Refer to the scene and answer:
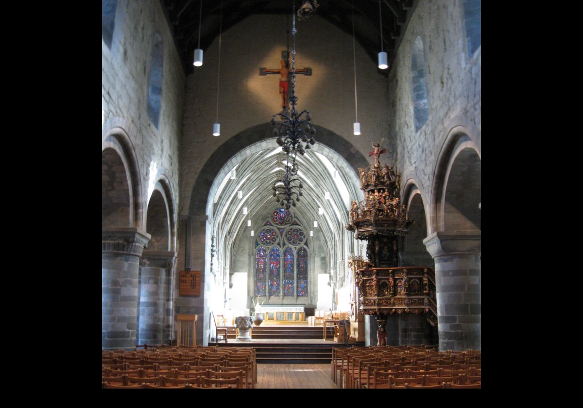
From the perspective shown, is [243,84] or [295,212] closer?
[243,84]

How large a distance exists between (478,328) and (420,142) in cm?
454

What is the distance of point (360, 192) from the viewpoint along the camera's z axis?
18328 mm

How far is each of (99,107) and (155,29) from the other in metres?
10.9

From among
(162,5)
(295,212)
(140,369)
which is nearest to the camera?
(140,369)

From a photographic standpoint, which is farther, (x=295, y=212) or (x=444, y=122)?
(x=295, y=212)

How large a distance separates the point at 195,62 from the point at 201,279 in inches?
265

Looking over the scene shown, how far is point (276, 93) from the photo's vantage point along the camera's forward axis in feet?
57.0

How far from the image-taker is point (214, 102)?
682 inches

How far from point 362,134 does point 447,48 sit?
6.04 meters

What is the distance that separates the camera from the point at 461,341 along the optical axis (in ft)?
38.1

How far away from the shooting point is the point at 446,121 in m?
11.2

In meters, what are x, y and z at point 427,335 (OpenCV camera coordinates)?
(3.67, 3.55, 15.21)

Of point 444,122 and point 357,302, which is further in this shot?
point 357,302

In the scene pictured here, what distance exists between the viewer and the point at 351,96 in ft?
56.9

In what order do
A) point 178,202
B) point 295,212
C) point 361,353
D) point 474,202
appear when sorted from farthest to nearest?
point 295,212
point 178,202
point 474,202
point 361,353

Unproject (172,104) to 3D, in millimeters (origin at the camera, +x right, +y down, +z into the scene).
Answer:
(-3310, -2769, 15758)

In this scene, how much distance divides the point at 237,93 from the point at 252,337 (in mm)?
10451

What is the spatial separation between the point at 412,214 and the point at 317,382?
5500mm

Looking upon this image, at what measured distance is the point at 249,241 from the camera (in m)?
36.8

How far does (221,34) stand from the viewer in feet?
57.5

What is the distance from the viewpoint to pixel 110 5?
10.4 m

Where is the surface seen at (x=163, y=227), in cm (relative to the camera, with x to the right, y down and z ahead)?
(-359, 65, 1586)
